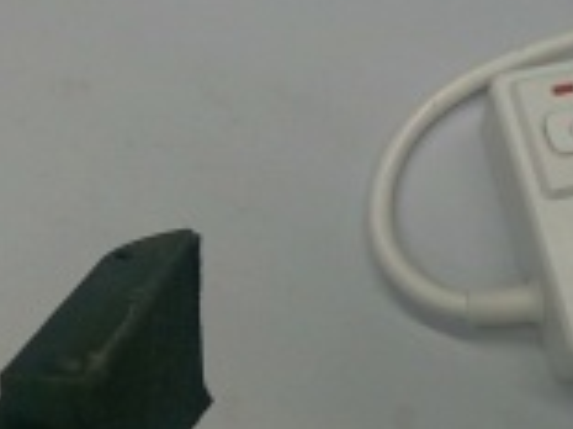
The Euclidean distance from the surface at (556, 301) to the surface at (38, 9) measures twenty centimetres.
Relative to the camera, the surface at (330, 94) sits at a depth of twenty-six centimetres.
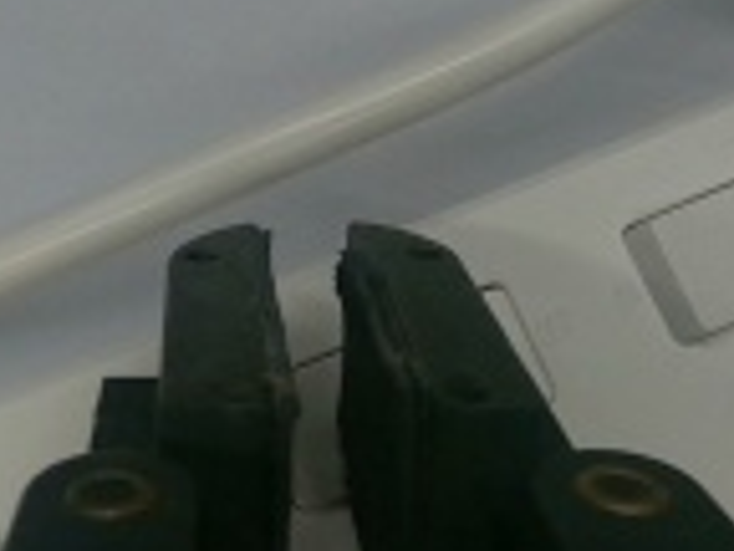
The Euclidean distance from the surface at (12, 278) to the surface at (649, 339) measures seven centimetres.
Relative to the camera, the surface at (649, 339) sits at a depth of twelve centimetres.
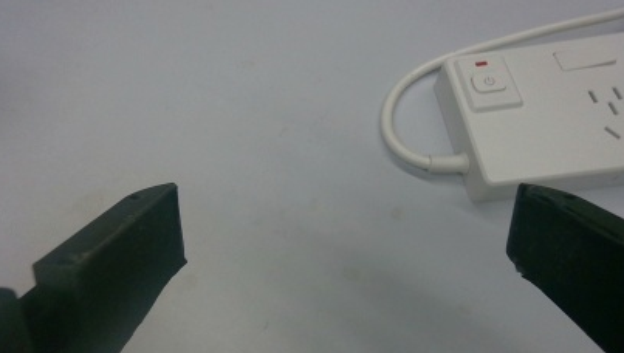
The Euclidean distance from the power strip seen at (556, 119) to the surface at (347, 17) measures sixteen centimetres.
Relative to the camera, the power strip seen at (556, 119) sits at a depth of eighteen centimetres.
